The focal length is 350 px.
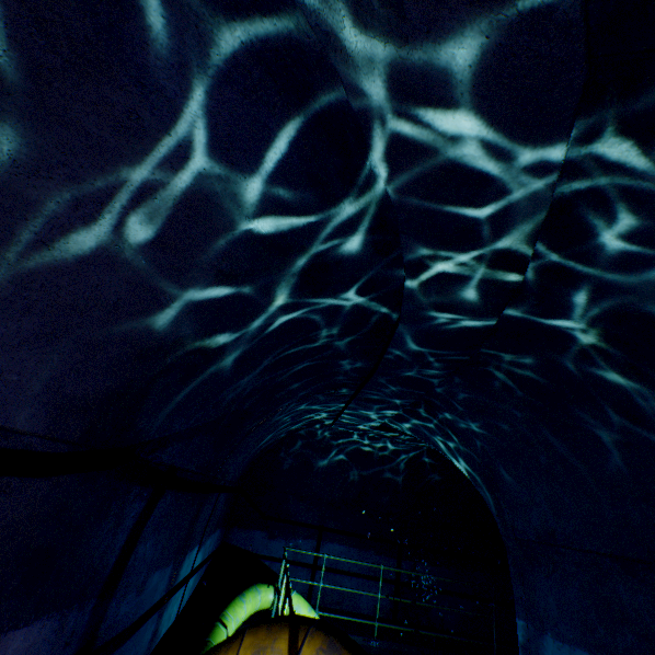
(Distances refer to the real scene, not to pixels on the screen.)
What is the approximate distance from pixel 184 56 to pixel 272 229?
884mm

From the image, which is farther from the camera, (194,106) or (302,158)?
(302,158)

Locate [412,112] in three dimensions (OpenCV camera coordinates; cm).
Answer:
(37, -94, 151)

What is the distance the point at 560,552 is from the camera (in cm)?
419

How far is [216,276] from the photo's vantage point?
2161 mm

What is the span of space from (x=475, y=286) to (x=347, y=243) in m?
0.98

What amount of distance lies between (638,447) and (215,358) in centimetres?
357

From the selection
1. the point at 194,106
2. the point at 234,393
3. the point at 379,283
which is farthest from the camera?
the point at 234,393

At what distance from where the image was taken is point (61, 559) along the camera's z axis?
6.77 feet

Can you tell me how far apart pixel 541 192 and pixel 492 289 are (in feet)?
2.89

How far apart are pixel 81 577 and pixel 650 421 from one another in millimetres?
4158

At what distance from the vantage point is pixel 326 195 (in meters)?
2.01

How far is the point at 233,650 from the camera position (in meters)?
2.33

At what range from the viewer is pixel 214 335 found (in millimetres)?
2462

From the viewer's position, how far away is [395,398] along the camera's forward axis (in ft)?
17.2

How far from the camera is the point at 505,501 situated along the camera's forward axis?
5.13 metres

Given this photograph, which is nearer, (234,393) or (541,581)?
(234,393)

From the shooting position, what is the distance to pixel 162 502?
3.17 m

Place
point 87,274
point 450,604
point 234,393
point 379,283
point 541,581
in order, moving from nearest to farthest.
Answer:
1. point 87,274
2. point 379,283
3. point 234,393
4. point 541,581
5. point 450,604

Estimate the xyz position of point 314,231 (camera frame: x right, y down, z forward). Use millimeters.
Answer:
(-78, -603, 2191)

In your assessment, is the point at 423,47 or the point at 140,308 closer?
the point at 423,47

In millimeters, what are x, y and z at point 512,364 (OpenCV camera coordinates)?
(1868, 368, 3514)

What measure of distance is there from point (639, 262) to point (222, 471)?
17.3 ft
